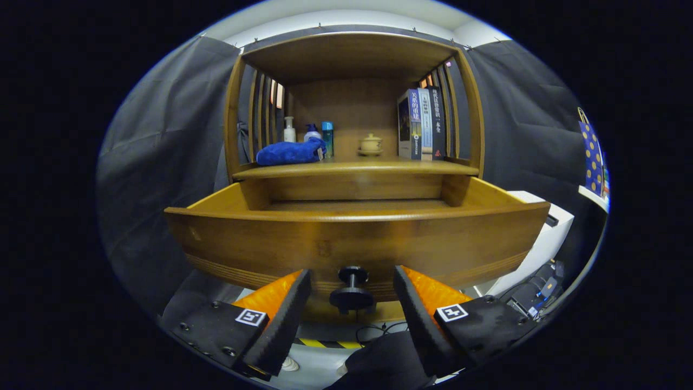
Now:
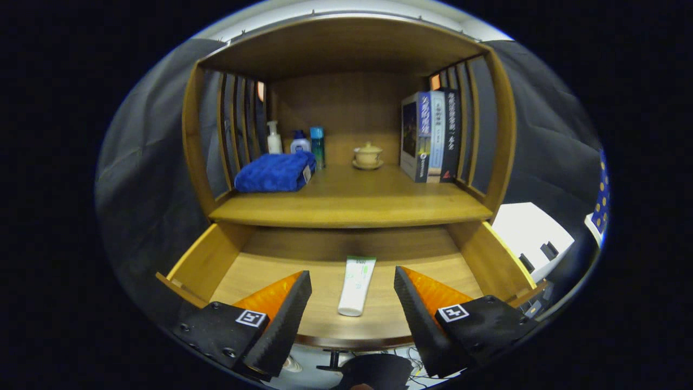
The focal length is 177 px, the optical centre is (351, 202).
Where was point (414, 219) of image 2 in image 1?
[410, 167]
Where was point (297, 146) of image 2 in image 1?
[310, 137]
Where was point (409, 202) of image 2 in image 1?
[405, 163]
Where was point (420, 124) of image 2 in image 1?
[411, 112]
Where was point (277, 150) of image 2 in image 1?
[292, 140]
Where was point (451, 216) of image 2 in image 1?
[440, 168]
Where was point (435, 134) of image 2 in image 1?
[424, 120]
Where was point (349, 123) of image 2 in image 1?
[354, 120]
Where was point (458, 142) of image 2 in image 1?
[444, 127]
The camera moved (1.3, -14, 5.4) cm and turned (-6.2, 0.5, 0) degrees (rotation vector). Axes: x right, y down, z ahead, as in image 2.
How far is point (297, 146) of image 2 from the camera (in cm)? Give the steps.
Match in image 1: (310, 137)
Lens distortion: too large to triangulate
Depth ≈ 53.2 cm
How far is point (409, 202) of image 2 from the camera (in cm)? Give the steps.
Match in image 1: (405, 163)
Lens distortion: too large to triangulate
Depth ≈ 31.3 cm
